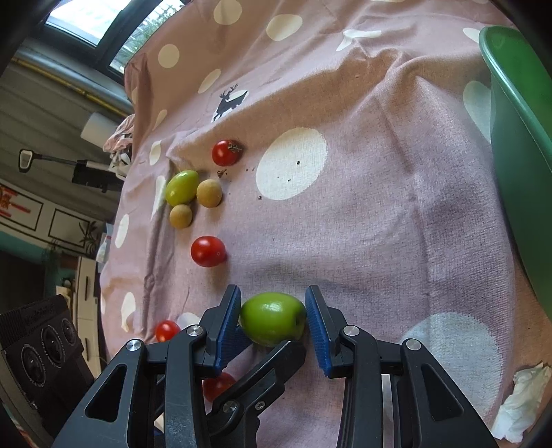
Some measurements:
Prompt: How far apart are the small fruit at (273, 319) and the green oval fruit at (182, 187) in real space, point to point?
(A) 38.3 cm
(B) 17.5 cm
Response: B

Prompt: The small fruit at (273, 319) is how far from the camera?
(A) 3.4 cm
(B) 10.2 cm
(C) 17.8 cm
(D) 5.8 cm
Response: B

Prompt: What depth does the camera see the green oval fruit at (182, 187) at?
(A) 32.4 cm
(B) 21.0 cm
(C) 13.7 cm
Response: B

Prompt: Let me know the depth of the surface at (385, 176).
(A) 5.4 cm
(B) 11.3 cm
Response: B

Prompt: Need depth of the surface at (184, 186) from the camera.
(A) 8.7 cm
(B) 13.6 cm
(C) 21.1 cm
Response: C

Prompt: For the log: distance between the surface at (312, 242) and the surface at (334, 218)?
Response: 2.1 cm.

